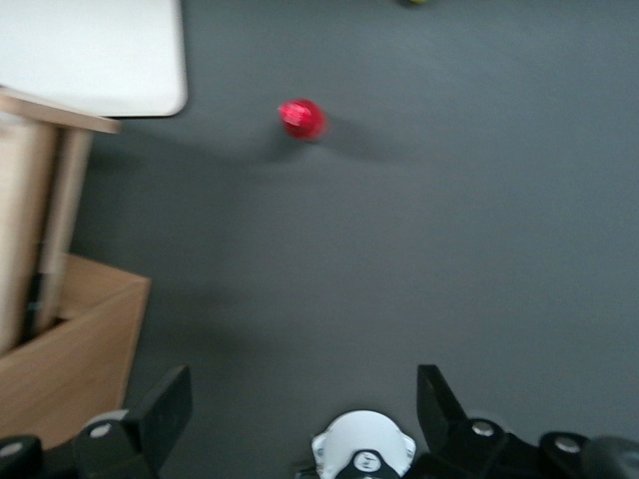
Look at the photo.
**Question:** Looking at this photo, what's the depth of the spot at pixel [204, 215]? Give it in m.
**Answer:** 0.631 m

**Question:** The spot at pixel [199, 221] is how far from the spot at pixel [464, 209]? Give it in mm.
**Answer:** 431 mm

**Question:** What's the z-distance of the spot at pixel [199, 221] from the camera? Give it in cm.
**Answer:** 63.3 cm

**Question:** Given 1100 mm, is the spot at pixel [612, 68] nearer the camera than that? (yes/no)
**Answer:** yes

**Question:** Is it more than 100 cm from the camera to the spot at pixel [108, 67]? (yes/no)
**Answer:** no

